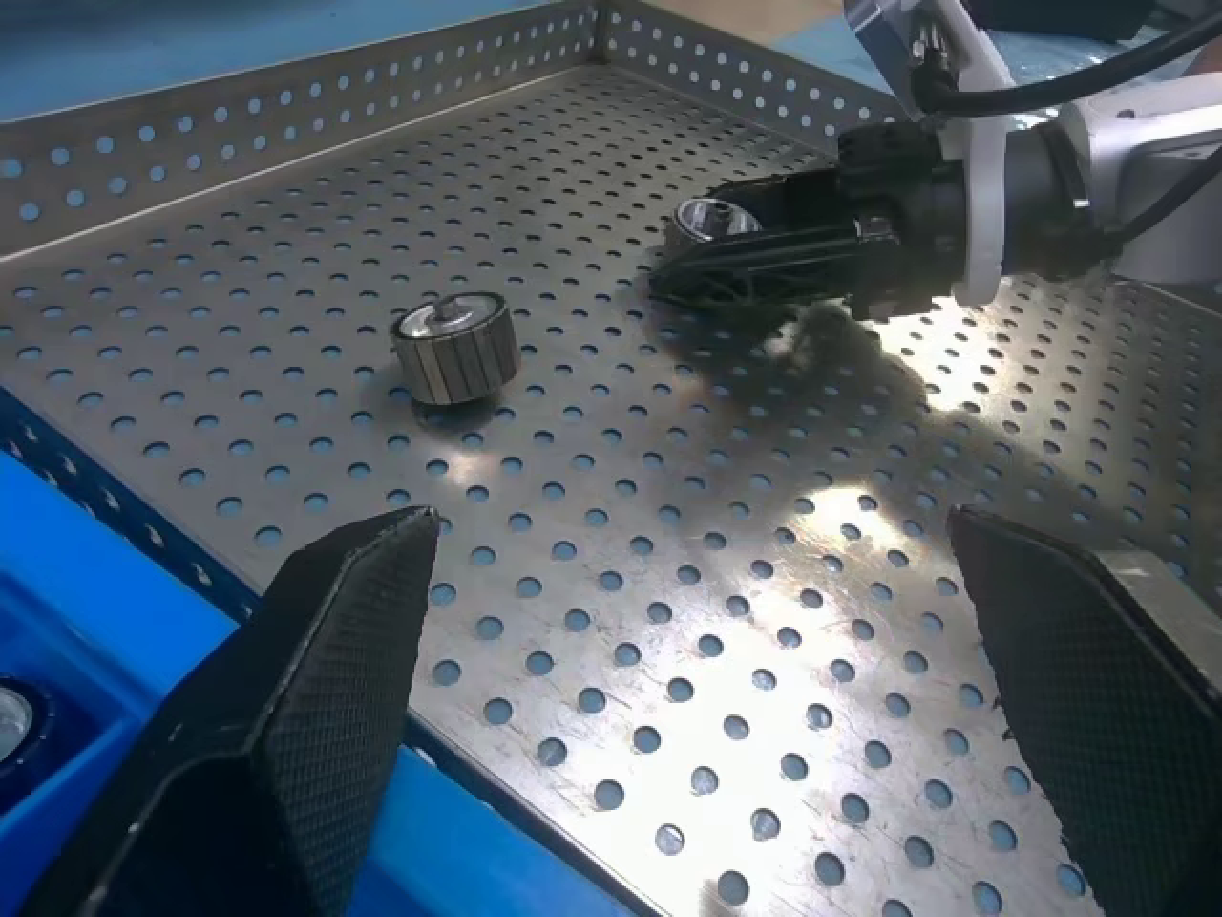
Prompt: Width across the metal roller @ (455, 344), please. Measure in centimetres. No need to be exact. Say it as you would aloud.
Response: three centimetres

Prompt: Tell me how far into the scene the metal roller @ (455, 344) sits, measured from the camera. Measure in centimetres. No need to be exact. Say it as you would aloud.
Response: twenty-two centimetres

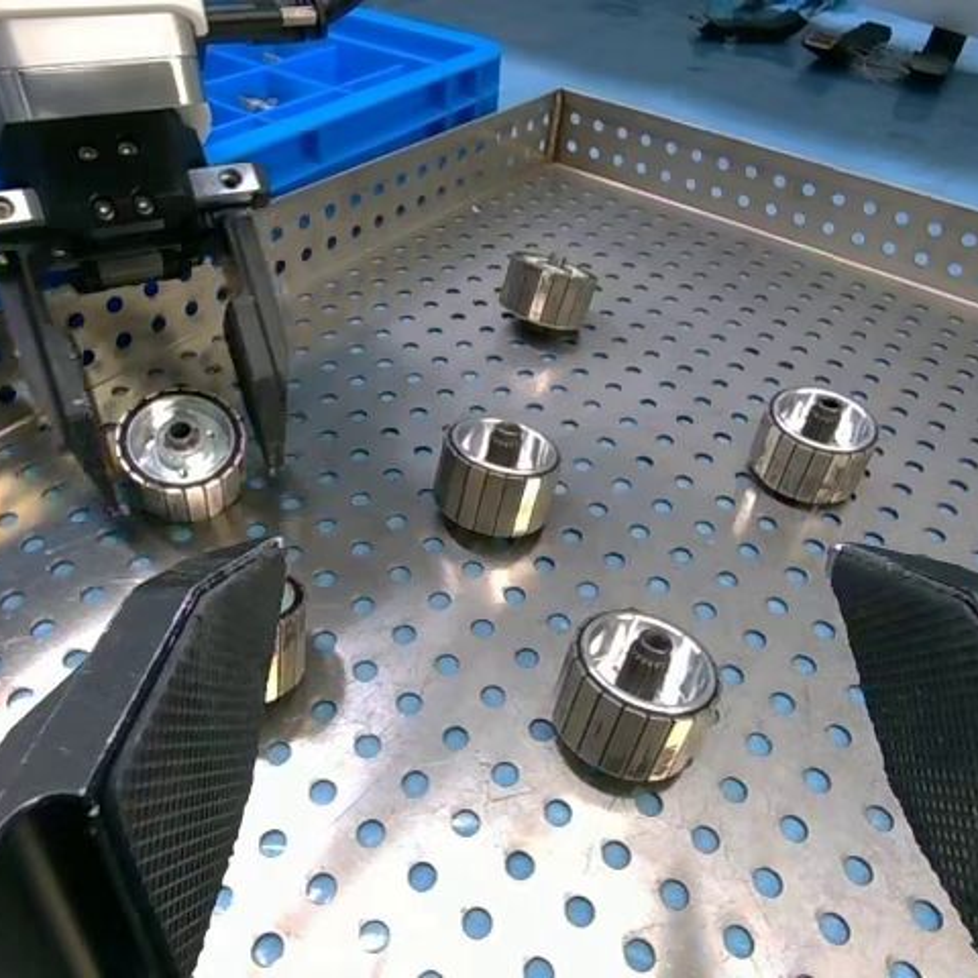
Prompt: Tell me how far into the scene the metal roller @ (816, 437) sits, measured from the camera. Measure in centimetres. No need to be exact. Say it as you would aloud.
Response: twenty-six centimetres

